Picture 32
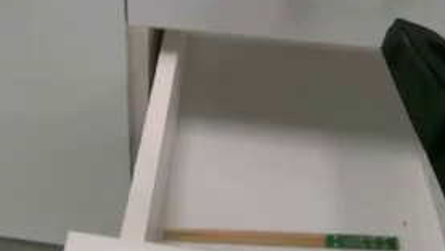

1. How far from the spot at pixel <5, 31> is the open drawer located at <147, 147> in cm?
19.5
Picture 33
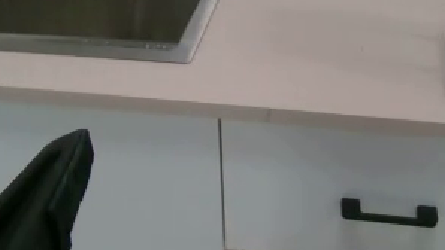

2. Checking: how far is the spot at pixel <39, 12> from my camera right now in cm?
97.2
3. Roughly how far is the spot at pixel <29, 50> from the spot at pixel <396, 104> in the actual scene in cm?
40.0
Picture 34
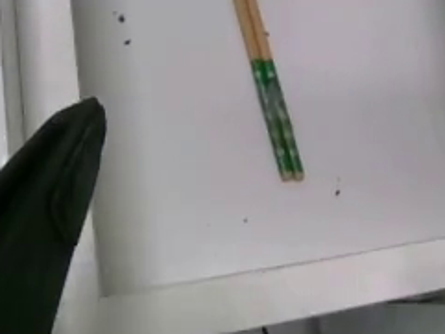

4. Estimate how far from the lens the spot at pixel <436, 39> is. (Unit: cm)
39.1
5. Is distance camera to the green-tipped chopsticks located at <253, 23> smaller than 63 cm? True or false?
true
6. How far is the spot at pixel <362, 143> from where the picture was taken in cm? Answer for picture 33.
49.0
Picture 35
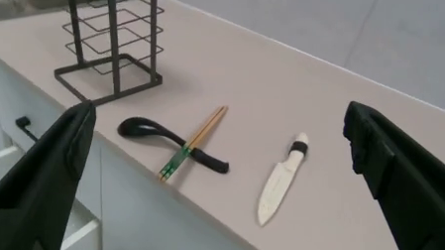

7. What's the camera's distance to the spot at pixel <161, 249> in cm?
50.6
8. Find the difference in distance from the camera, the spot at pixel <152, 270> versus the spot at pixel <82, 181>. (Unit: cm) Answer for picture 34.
22.6
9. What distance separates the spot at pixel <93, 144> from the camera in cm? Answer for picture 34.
11.6
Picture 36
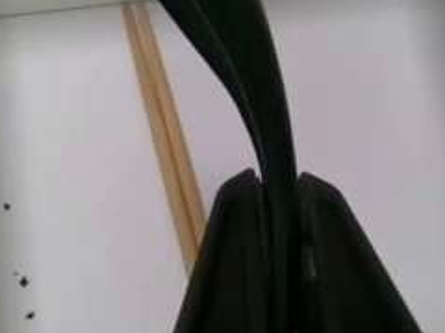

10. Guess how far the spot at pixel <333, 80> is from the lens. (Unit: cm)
29.6
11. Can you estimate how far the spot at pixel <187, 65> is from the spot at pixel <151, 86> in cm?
2.1
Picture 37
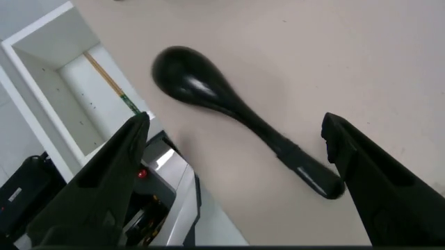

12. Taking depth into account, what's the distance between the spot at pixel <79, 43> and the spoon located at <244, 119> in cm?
61.2
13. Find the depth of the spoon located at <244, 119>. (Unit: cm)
15.6
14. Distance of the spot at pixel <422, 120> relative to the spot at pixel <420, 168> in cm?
3.9
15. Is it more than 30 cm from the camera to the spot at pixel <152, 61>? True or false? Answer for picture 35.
true
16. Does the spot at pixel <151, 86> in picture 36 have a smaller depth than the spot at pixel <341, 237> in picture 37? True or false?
false
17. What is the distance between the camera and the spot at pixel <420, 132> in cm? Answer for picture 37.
18.2
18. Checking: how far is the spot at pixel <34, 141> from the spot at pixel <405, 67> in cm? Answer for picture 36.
18.3
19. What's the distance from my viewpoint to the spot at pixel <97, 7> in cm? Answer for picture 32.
48.0
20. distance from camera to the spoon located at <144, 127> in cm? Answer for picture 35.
44.0
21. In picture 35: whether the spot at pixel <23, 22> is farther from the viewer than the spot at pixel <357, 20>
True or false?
false
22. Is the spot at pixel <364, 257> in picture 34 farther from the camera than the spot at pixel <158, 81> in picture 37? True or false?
true
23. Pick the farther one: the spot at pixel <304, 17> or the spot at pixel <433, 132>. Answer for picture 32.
spot at pixel <304, 17>
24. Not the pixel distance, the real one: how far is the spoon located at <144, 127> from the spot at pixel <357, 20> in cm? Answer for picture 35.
61.8
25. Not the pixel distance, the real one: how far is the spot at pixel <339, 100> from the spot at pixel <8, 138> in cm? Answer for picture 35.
78.4
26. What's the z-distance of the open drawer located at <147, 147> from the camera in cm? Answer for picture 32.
45.2
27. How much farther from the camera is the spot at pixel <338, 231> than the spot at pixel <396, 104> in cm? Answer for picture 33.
10.4
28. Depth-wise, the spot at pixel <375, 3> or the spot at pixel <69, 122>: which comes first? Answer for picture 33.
spot at pixel <69, 122>
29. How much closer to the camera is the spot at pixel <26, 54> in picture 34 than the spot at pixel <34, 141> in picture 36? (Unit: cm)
7.9
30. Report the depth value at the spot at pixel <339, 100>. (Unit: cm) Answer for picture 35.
69.5
